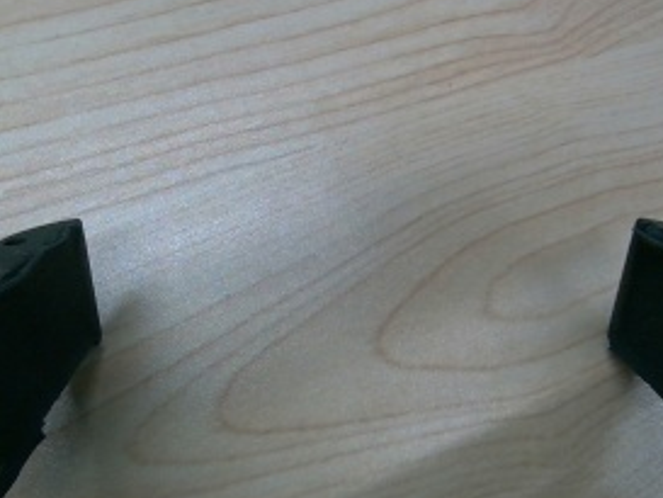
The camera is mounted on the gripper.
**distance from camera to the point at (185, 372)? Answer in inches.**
3.7 inches

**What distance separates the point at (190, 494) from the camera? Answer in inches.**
3.4 inches

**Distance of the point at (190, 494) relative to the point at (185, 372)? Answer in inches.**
0.8 inches

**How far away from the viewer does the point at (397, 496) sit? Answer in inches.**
3.5 inches

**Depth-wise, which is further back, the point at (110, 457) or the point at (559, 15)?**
the point at (559, 15)

